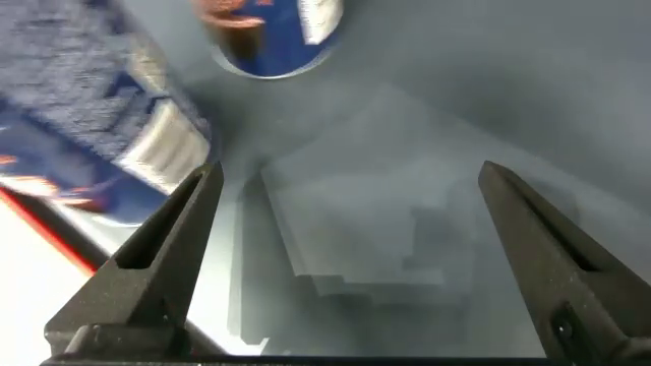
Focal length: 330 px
Question: How far from the camera would you say the blue cans located at (271, 41) is, in cm? A rough figure will do. Write numbers in words.
Answer: fourteen centimetres

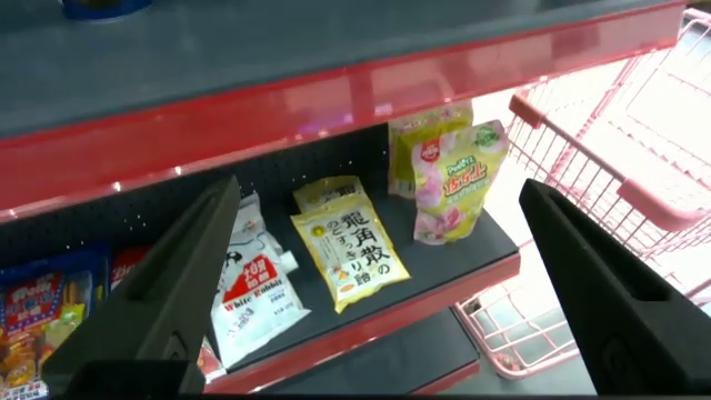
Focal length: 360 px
Question: How far from the camera would you say the snack bags located at (350, 256) is, in cm? A rough figure will do. Write numbers in words.
Answer: fifty-nine centimetres

